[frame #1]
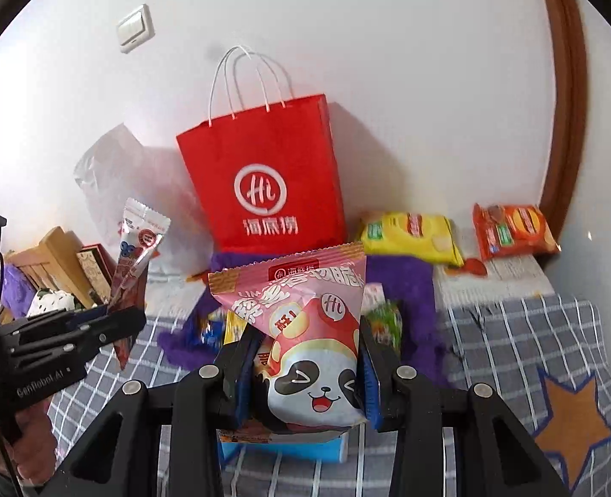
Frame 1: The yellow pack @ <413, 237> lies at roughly 41.6 centimeters from the camera.
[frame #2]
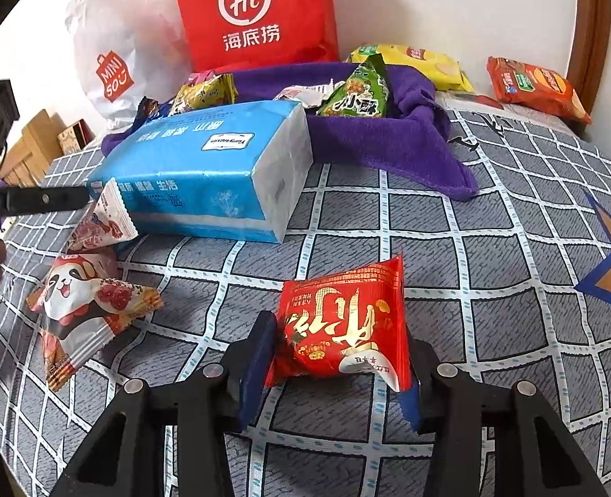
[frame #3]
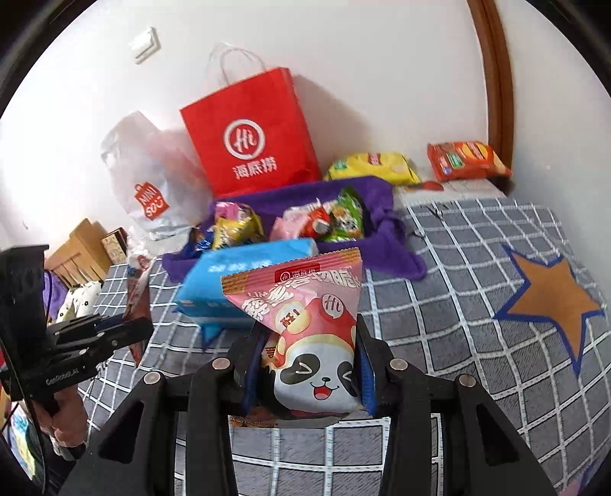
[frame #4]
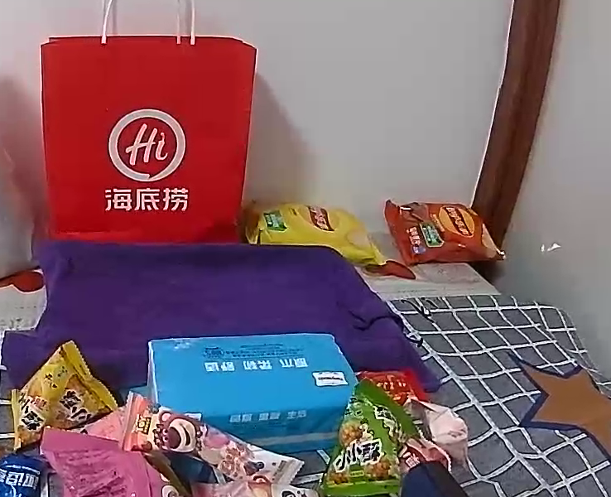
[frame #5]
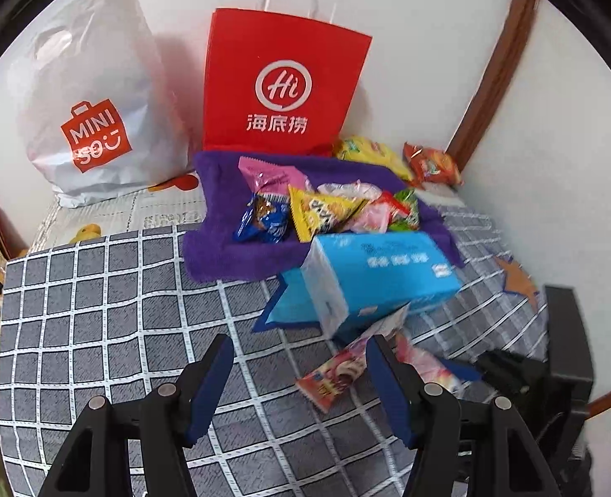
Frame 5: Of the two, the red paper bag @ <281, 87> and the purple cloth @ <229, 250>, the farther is the red paper bag.
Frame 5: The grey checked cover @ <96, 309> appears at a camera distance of 18.5 centimeters.
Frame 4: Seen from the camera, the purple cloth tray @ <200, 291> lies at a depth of 55.4 centimeters.
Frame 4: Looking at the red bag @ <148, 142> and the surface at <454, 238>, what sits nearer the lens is the red bag @ <148, 142>.
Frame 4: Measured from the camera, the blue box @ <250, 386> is 35.0 centimeters away.
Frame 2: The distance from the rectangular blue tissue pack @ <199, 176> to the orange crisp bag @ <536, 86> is 47.7 centimeters.
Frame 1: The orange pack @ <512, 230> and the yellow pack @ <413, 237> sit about 20.7 centimeters from each other.
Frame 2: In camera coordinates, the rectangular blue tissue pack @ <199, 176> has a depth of 12.6 centimeters.
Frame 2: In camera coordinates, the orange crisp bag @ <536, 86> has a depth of 25.8 centimeters.
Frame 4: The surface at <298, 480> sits 34.6 centimeters from the camera.
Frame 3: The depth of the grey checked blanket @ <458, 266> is 23.5 centimeters.
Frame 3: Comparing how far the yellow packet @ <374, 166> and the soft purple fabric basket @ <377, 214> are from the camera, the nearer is the soft purple fabric basket.
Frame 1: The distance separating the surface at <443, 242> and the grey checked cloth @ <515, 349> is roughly 21.9 centimeters.
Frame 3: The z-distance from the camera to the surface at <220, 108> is 35.6 centimeters.
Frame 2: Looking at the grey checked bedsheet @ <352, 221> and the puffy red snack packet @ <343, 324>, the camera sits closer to the puffy red snack packet.
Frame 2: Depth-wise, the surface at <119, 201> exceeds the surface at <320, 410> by 4.5 centimeters.
